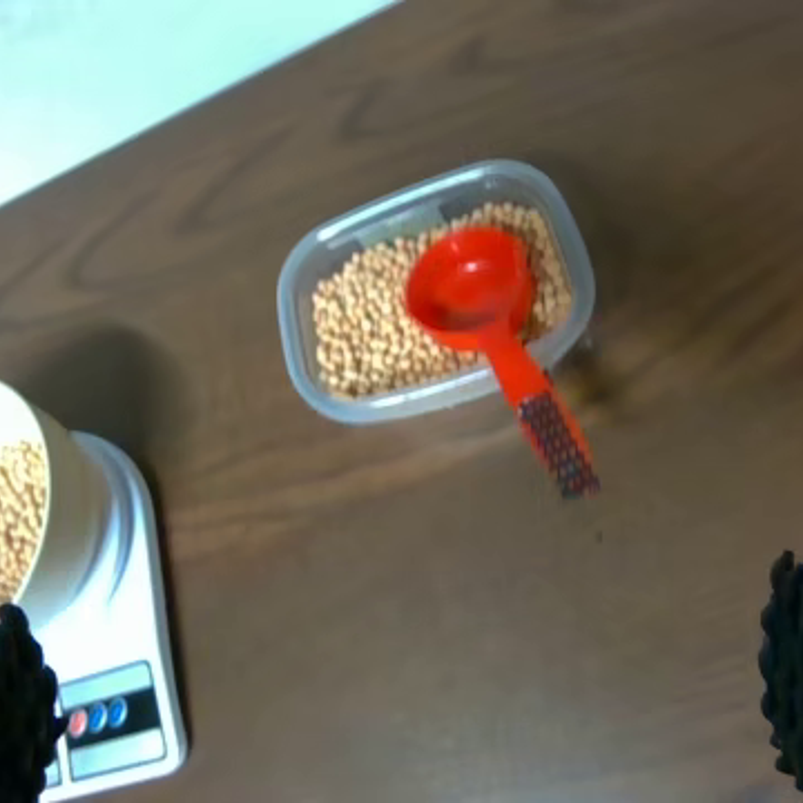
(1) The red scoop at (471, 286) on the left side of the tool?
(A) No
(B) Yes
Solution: A
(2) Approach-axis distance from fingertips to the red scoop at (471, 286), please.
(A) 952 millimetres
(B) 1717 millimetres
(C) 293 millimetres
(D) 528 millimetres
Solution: C
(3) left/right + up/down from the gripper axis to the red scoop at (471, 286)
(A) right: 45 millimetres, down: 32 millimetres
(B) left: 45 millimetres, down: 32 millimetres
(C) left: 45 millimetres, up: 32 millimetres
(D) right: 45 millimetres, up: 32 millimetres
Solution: A
